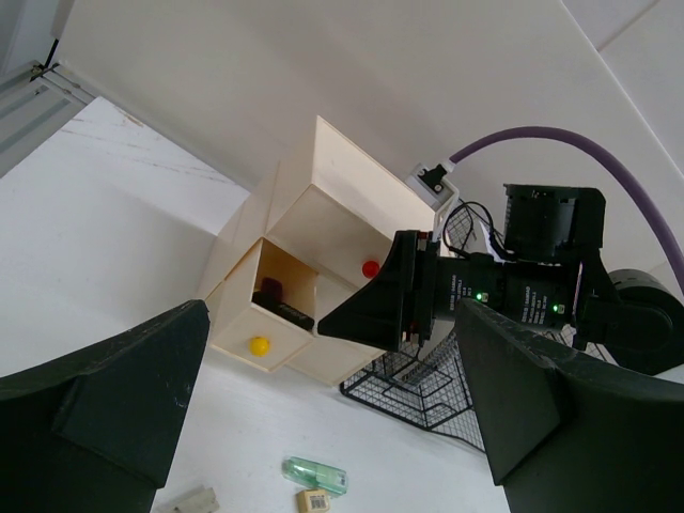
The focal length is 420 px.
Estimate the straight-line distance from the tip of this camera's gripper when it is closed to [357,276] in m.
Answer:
0.312

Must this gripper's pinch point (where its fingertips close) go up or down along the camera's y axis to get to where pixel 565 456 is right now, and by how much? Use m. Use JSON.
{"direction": "down", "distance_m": 0.020}

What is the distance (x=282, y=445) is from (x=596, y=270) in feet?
1.223

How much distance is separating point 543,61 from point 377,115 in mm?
273

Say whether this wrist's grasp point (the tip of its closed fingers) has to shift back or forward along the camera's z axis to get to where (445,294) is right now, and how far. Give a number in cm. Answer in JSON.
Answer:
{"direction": "forward", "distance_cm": 18.5}

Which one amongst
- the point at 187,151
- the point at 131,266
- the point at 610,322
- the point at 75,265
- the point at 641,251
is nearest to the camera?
the point at 610,322

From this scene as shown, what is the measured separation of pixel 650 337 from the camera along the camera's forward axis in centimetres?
27.8

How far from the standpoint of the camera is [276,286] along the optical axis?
483 millimetres

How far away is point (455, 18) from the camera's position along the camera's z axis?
0.616 metres

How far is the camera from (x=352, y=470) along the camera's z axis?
1.723 ft

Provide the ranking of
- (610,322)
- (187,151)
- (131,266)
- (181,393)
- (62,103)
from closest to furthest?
(181,393)
(610,322)
(131,266)
(62,103)
(187,151)

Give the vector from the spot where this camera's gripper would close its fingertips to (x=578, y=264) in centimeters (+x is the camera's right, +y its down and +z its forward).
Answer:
(17.4, -1.5, 14.9)

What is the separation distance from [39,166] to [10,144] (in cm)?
4.3

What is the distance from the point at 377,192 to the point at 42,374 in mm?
429

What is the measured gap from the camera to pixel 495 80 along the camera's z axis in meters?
0.673

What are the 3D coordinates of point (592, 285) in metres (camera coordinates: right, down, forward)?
(0.175, 0.017, 0.294)

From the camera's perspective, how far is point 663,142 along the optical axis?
0.749m

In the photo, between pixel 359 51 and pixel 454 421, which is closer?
pixel 359 51

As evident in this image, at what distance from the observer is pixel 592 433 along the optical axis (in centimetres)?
6.8

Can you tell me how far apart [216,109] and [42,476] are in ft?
2.315

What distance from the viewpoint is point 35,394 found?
0.228 feet

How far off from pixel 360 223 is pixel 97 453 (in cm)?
34.5

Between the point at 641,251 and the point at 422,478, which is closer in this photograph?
the point at 422,478

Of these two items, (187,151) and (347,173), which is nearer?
(347,173)

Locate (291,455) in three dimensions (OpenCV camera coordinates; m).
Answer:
(-0.062, 0.222, 0.478)

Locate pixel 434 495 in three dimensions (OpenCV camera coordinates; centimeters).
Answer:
(12.9, 33.7, 60.0)

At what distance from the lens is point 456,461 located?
2.252 ft
